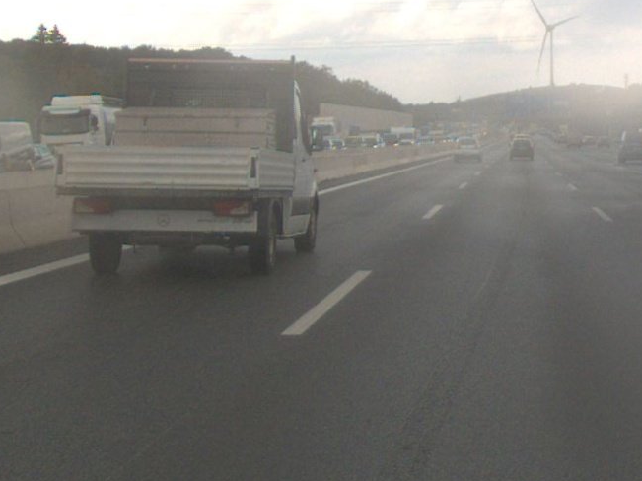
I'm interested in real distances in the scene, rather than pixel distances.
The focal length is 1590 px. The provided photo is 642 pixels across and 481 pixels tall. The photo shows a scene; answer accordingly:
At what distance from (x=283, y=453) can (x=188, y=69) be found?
10.4 meters

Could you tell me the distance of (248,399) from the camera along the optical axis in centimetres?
931

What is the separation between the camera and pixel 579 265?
1884 cm

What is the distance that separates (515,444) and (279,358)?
328cm

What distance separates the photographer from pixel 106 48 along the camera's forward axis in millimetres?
17717

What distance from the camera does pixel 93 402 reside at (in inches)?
364

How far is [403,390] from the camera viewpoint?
31.1 ft

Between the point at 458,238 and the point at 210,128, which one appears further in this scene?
the point at 458,238

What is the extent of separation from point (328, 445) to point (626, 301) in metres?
7.26

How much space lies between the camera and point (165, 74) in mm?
17720

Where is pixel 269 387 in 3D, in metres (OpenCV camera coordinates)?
(-0.29, 0.83, 9.64)

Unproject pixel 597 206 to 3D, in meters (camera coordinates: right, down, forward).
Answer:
(6.01, -0.69, 34.49)

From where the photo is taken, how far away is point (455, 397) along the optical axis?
9.22 meters

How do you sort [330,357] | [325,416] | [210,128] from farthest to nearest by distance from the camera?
[210,128] → [330,357] → [325,416]

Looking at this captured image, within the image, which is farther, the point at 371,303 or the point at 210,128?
the point at 210,128

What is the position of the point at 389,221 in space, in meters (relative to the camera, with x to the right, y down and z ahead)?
(1.20, -0.31, 28.15)

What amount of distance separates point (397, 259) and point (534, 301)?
491 cm

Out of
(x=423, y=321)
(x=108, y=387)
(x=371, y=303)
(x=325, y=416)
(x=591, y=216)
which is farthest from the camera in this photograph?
(x=591, y=216)

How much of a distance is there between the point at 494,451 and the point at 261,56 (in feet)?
34.4

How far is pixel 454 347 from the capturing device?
1143 centimetres

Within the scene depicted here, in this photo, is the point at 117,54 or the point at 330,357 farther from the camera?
the point at 117,54

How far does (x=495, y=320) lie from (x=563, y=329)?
58cm

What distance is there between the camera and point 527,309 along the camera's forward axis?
13968 millimetres
